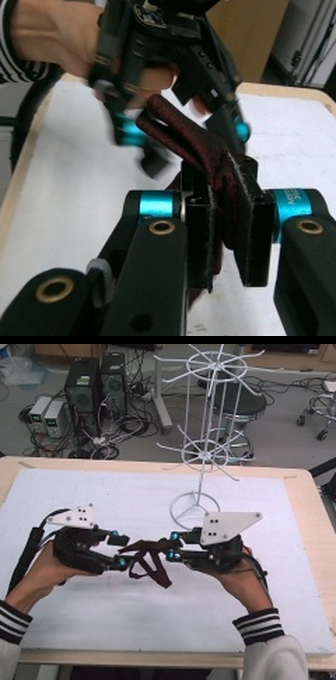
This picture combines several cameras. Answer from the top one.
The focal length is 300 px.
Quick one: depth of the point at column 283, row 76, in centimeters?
It's 231.4 cm away.
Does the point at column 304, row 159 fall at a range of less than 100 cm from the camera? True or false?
true
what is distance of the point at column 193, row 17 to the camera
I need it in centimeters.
The point at column 193, row 17 sits about 21.5 cm away.
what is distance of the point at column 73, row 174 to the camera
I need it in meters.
0.351 m or so.
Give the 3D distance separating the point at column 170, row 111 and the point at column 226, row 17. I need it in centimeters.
Somewhere around 200.2 cm.
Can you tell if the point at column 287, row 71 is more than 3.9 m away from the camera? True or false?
false
